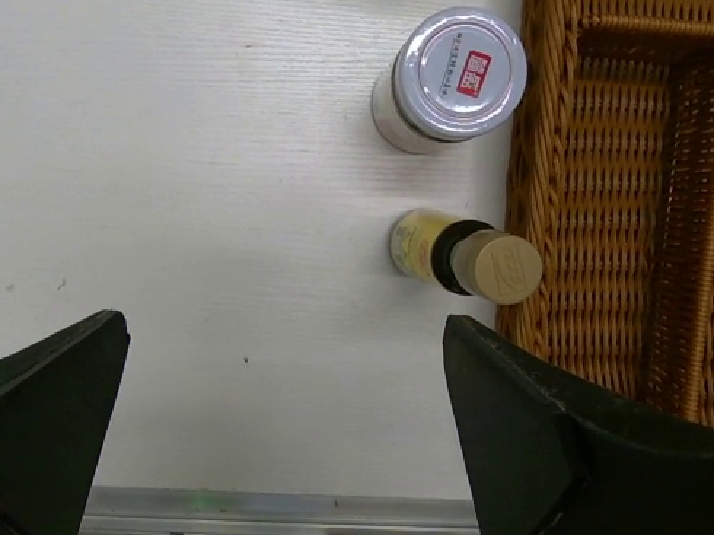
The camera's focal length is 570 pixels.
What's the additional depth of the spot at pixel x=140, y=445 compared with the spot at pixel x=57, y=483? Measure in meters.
~0.265 meters
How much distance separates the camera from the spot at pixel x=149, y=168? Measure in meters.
~0.352 meters
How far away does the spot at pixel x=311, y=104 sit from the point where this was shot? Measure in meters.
~0.360 meters
